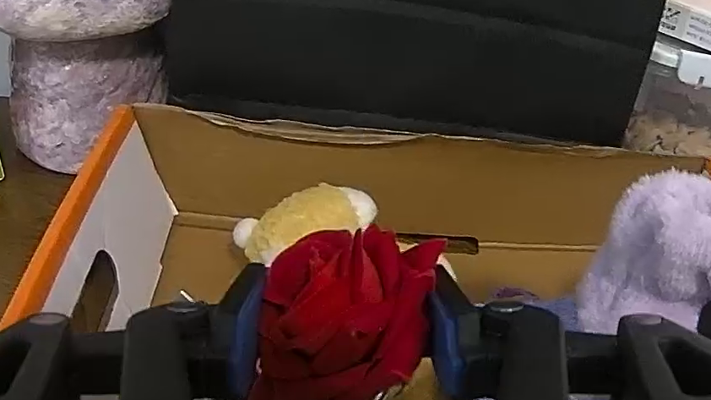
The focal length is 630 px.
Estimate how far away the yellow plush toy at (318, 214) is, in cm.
28.1
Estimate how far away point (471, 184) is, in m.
0.326
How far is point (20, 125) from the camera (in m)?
0.353
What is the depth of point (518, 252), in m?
0.344
